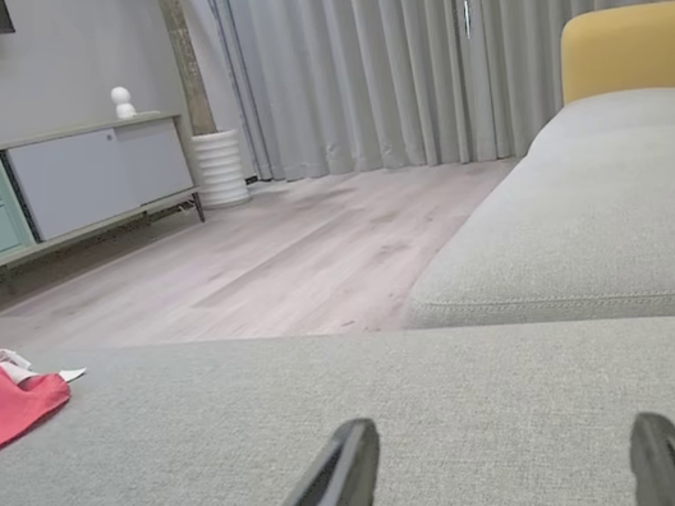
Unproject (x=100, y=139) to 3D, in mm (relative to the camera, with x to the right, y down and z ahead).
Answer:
(-871, -404, 2803)

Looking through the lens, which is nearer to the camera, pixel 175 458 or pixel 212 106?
pixel 175 458

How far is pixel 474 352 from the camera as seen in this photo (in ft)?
1.345

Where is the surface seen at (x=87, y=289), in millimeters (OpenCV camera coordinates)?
(-843, 144, 2456)

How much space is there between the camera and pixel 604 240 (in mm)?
659

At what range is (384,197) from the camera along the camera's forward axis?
314.8 cm

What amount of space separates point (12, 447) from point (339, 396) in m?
0.201

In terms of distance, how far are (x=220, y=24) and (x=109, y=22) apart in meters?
0.857

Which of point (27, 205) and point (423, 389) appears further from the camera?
point (27, 205)

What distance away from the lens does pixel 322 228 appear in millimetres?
2753

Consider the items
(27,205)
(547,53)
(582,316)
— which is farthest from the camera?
(547,53)

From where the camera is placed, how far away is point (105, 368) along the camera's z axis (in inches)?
21.18

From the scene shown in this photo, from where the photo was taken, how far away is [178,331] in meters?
1.819

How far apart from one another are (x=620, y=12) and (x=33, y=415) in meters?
2.758

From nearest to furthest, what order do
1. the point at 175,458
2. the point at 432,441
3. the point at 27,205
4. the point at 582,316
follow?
the point at 432,441
the point at 175,458
the point at 582,316
the point at 27,205

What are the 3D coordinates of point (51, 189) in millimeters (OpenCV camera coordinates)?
(-972, -197, 2580)

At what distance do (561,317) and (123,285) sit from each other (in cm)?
202.5

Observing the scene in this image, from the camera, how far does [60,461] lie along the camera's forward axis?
385 millimetres

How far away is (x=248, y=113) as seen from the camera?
4.254 metres

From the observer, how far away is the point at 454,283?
68.3cm

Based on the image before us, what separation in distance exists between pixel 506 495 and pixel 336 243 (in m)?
2.195

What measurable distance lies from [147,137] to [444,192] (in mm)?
1271

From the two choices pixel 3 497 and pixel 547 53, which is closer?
pixel 3 497
